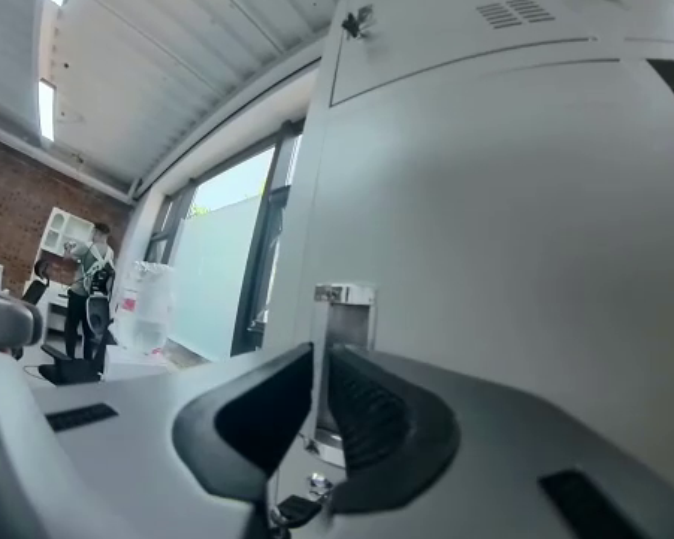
The latch plate near x=344, y=296 is less than 30 cm from camera, true?
Yes.
The spot at x=410, y=308 or the spot at x=262, y=144: which one is farther away from the camera?
spot at x=262, y=144
Depth to the spot at x=260, y=69, please. (in cm)
125.3
Do you think the spot at x=455, y=272 or the spot at x=344, y=170 is closer to the camera?
spot at x=455, y=272
If you stretched a string from the spot at x=410, y=308 straight to the latch plate near x=344, y=296, how long would it be (cm)?
4.0
I want to know how far the spot at x=350, y=245 is from the camera. (in cm)
14.5
